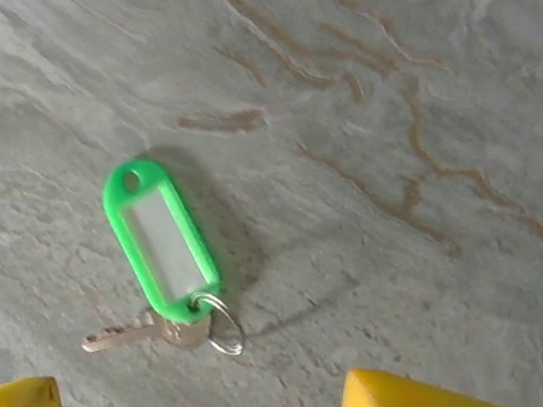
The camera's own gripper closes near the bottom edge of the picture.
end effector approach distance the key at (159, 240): 2.6 in.
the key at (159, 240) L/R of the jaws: Left.
